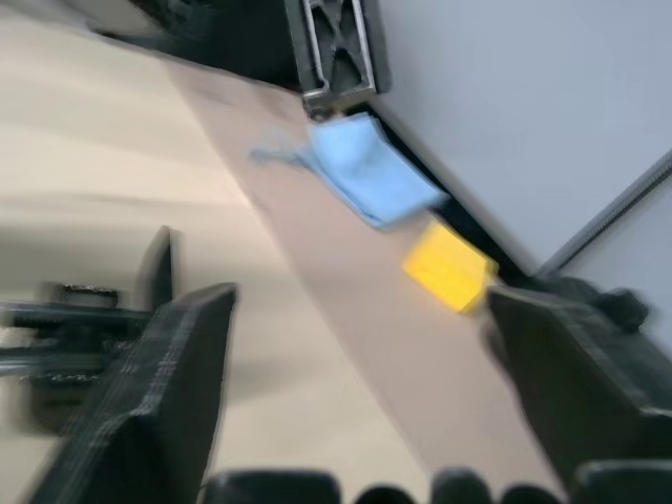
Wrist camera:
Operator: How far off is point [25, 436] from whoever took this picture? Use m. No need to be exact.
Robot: About 0.21 metres
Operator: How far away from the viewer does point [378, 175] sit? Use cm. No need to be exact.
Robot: About 68 centimetres
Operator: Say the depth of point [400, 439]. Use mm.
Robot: About 328 millimetres
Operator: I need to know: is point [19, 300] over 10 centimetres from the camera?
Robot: Yes
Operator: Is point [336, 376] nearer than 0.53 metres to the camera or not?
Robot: Yes
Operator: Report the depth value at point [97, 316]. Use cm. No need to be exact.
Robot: About 20 centimetres
